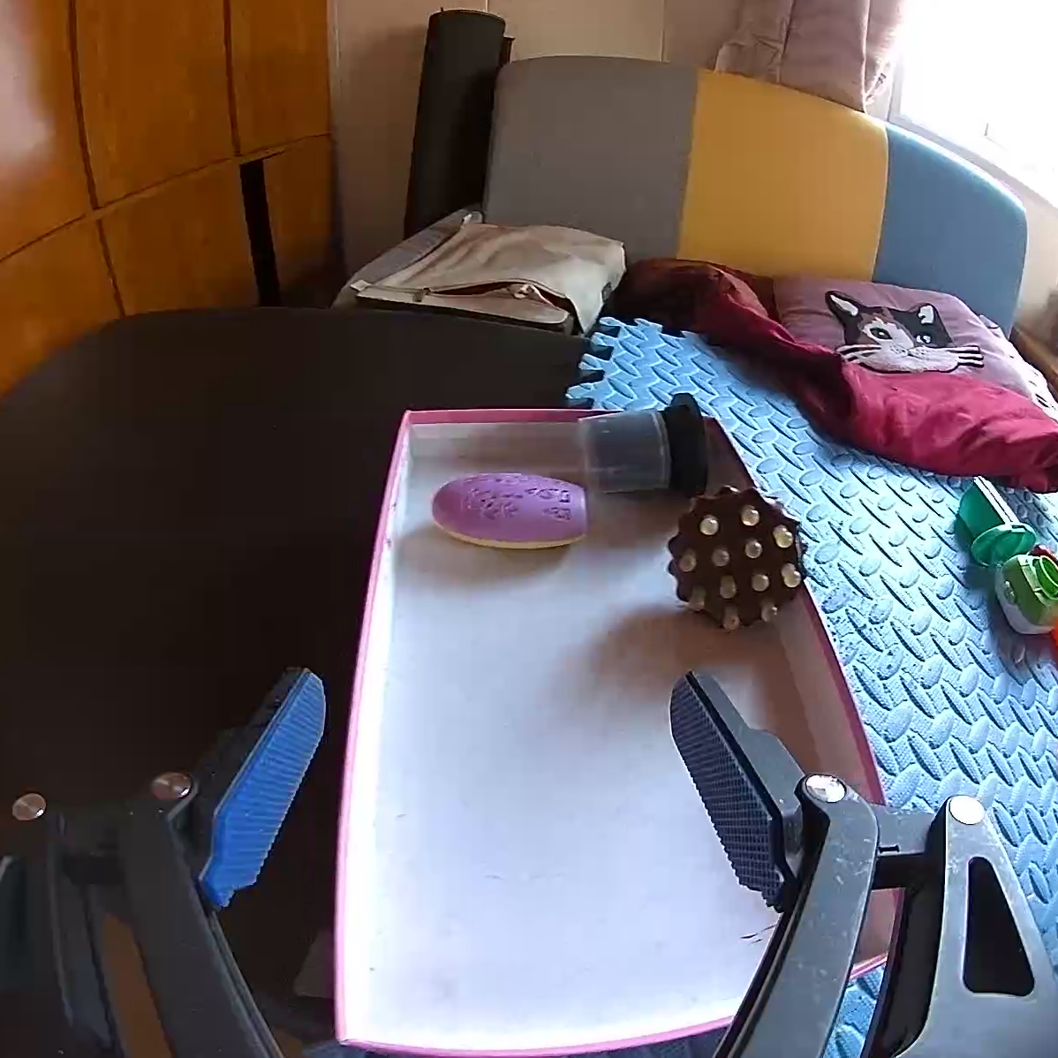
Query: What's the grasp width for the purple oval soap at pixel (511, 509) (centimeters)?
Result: Around 3.7 centimeters.
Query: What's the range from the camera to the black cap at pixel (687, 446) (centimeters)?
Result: Around 26.3 centimeters.
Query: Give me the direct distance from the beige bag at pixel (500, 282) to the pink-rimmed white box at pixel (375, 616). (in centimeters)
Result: Around 48.5 centimeters.
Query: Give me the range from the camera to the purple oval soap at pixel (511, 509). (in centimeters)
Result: Around 25.1 centimeters.
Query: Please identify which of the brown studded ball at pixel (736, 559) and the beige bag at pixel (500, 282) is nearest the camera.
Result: The brown studded ball.
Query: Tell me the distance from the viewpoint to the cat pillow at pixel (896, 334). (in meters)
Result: Around 0.614 meters.
